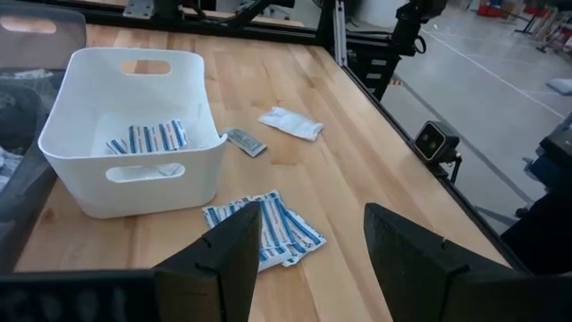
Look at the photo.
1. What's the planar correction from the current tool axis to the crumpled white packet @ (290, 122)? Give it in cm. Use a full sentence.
The gripper should go 0.8 cm to the left and 3.6 cm down.
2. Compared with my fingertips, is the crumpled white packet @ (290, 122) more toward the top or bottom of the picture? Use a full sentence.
The crumpled white packet @ (290, 122) is nearer the top of the picture than the fingertips.
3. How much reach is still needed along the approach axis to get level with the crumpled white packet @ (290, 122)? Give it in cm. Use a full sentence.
The approach-axis offset between the TCP and the crumpled white packet @ (290, 122) is 33.4 cm.
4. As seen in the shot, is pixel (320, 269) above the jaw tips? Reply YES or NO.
NO.
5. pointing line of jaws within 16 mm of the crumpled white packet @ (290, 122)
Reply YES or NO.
NO.
